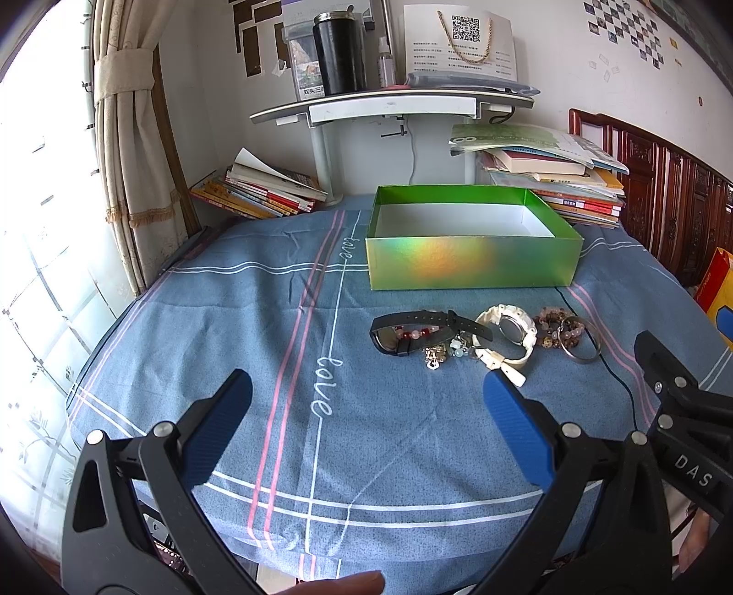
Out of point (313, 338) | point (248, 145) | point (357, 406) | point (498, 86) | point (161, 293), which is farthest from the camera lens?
point (248, 145)

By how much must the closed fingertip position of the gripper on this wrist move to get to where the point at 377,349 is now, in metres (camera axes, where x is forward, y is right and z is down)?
(0.133, 0.011, 0.021)

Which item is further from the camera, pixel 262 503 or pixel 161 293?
pixel 161 293

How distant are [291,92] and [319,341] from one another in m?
0.609

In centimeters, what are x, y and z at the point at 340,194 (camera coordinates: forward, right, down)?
(69.3, -6.7, -24.7)

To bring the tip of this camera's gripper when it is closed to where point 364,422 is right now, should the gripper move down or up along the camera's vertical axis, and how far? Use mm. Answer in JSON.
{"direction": "down", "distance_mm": 73}

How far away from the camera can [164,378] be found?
0.258m

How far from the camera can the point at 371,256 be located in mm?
320

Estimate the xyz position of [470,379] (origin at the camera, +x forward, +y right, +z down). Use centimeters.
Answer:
(23.2, 9.3, 8.0)

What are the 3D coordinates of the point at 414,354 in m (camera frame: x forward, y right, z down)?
(0.266, 0.047, 0.062)

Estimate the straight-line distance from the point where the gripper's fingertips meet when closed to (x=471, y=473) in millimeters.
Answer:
129

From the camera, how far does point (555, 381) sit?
0.211 meters

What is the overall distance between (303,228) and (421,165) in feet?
1.148

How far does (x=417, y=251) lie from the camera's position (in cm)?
30.9

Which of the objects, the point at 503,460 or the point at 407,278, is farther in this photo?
the point at 407,278

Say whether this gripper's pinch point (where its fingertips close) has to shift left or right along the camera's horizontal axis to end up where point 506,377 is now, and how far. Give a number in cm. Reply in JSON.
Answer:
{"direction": "right", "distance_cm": 5.3}

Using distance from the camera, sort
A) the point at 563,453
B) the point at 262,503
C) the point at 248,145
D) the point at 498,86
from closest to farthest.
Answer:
the point at 563,453 < the point at 262,503 < the point at 498,86 < the point at 248,145

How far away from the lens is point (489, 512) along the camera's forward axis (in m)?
0.134

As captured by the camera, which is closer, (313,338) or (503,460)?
(503,460)

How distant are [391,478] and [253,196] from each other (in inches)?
23.03

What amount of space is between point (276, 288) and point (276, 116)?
273 mm

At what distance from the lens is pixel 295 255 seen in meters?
0.448

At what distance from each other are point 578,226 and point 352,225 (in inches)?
17.50

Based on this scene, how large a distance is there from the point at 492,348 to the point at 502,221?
0.974 ft

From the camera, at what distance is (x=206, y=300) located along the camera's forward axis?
0.377m

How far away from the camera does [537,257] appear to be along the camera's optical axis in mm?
292

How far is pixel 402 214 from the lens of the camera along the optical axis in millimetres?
476
